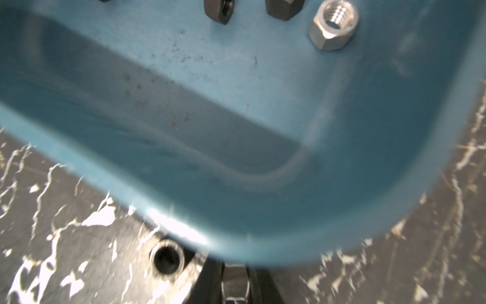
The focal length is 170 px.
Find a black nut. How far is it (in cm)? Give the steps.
Pixel: (282, 10)
Opposite edges: (266, 10), (300, 10)
Apparent span = 300 - 266 = 34 px
Physical span ≈ 2.2 cm
Distance = focal length · physical span / apparent span = 170 · 2.2 / 34 = 11.0 cm
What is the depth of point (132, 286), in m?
0.106
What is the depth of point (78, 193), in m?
0.116
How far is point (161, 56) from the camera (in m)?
0.121
